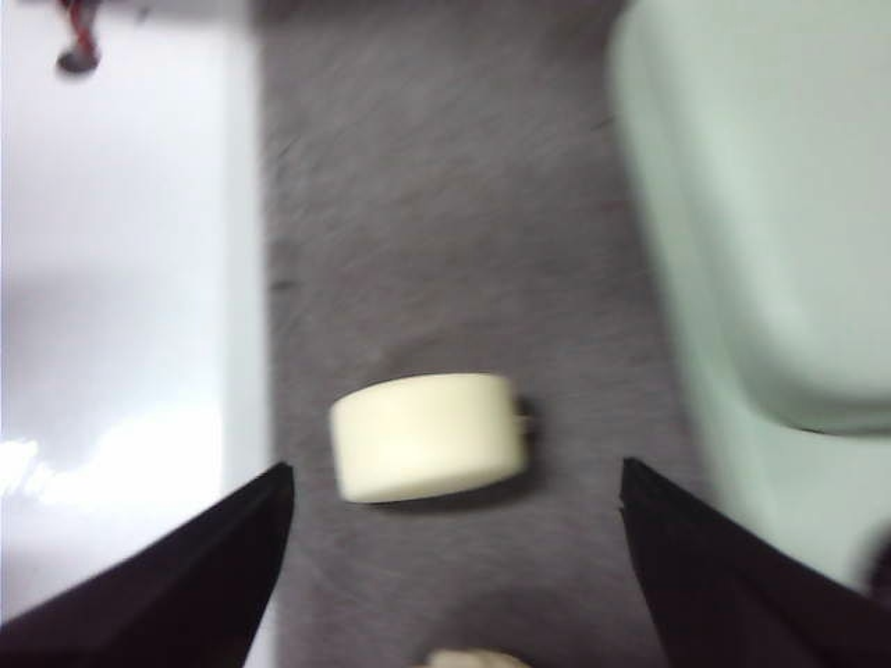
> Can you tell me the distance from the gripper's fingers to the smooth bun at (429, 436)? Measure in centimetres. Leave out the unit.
6.9
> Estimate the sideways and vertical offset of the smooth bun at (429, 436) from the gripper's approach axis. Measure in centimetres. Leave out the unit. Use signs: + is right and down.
-0.9, 2.7
